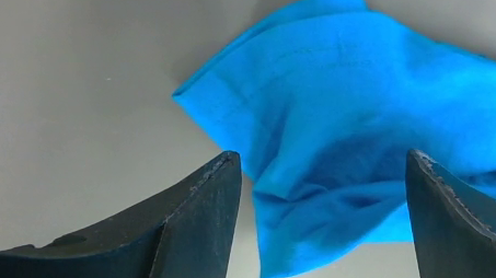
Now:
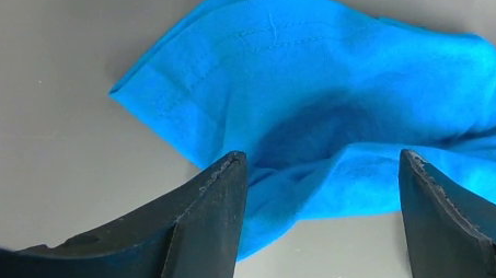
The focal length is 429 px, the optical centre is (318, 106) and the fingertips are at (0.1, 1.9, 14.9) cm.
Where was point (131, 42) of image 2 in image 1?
[198, 48]
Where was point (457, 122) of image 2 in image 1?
out of view
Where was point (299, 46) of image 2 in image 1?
[364, 66]
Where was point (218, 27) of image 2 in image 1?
[285, 41]
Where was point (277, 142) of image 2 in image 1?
[328, 159]
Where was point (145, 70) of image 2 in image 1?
[208, 76]
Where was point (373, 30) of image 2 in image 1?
[438, 55]
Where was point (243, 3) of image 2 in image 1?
[312, 20]
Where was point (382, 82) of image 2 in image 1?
[440, 108]
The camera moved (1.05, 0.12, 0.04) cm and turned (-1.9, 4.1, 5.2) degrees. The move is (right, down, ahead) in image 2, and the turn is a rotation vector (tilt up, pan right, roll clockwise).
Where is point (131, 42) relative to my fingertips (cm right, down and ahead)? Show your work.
Same point in image 1: (198, 48)
Lens distortion: small
Without the rotation = (198, 48) rotated by (1.9, -4.1, -5.2) degrees = (158, 45)
Parallax in x = 158 − 131 = 27 px
Pixels from centre = 158 − 318 = -160 px
Depth = (focal length × move right − pixels from centre × move ahead) / parallax = (429 × 1.05 − (-160) × 0.04) / 27 = (450.45 − (-6.4)) / 27 = 456.85 / 27 = 16.9 cm
Right of the camera = (x − centre x) × depth / focal length = (131 − 318) × 16.9 / 429 = -7.4 cm
Down from the camera = (y − centre y) × depth / focal length = (42 − 106) × 16.9 / 429 = -2.5 cm
Offset = (right, down, depth) − fingertips = (-7.4, -2.5, 16.9) − (0.1, 1.9, 14.9) = (-7.5, -4.4, 2.0) cm
Between the fingers? no
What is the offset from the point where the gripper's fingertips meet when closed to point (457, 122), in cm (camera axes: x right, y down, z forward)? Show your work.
Same point in image 1: out of view, so can't triangulate
Estimated depth ≈ 20.7 cm
Right of the camera = (x − centre x) × depth / focal length = (457 − 318) × 20.7 / 429 = 6.7 cm
Down from the camera = (y − centre y) × depth / focal length = (122 − 106) × 20.7 / 429 = 0.8 cm
Offset = (right, down, depth) − fingertips = (6.7, 0.8, 20.7) − (0.1, 1.9, 14.9) = (6.6, -1.1, 5.8) cm
Between the fingers? no
